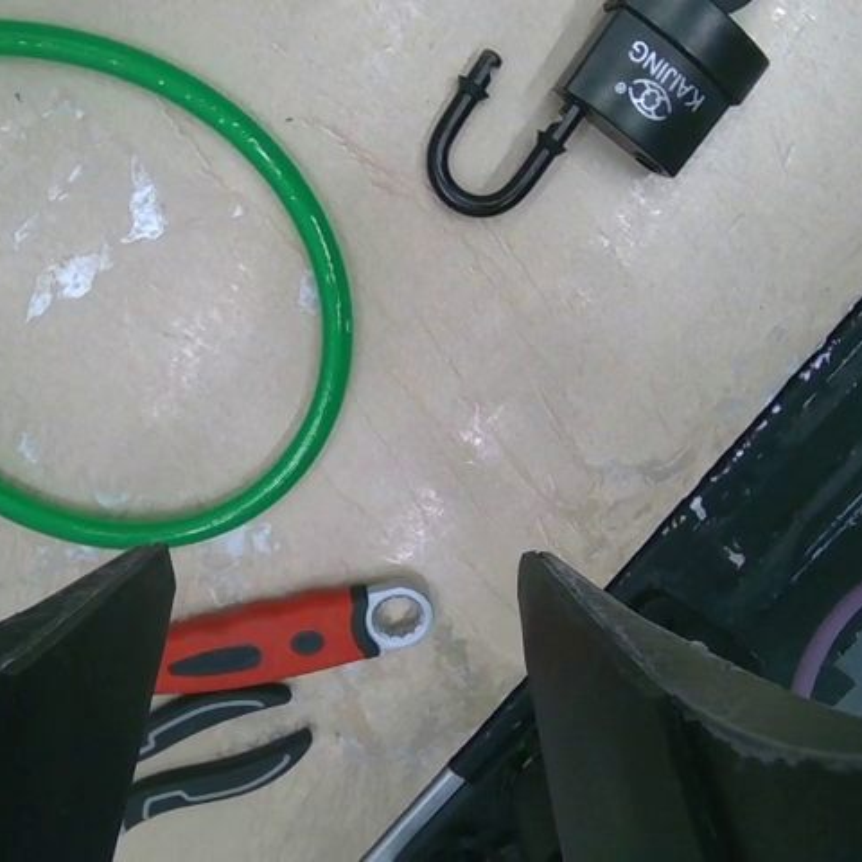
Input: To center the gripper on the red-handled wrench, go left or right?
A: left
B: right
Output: A
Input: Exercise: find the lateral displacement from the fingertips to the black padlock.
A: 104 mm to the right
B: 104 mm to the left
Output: A
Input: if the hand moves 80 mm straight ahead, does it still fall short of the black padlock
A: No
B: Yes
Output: B
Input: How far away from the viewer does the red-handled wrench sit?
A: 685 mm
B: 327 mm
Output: B
